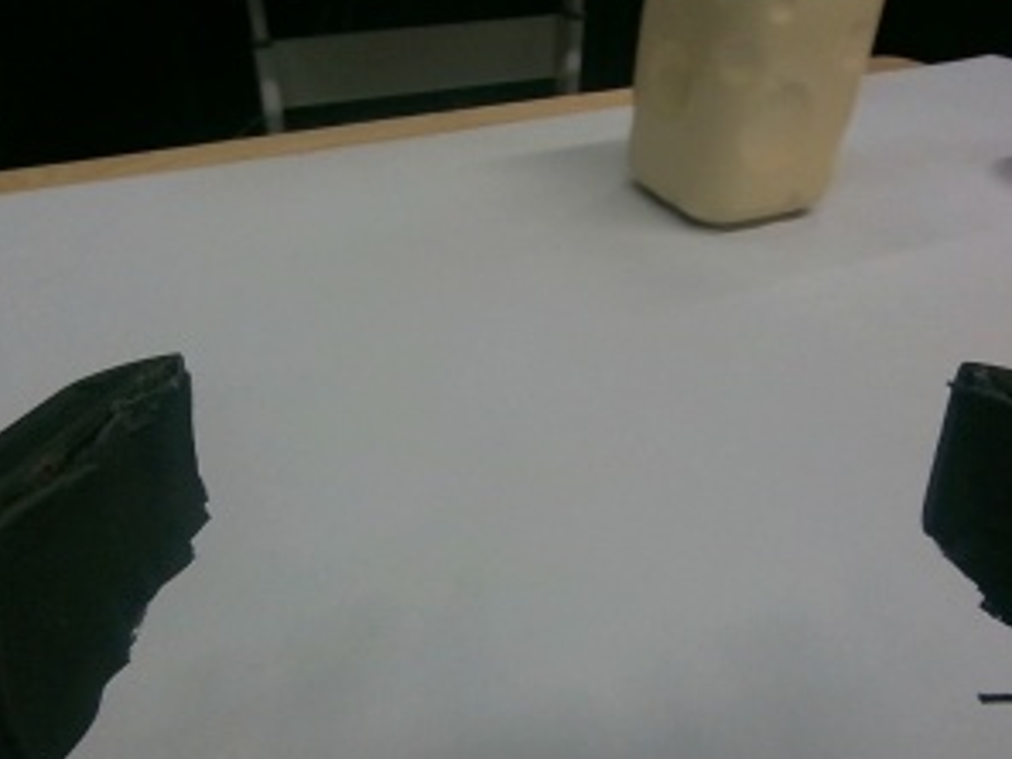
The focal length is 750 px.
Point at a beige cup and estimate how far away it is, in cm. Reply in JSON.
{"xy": [760, 15], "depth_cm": 29.5}
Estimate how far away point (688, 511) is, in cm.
21.1
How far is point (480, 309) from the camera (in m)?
0.297
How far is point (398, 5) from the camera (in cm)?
173.8
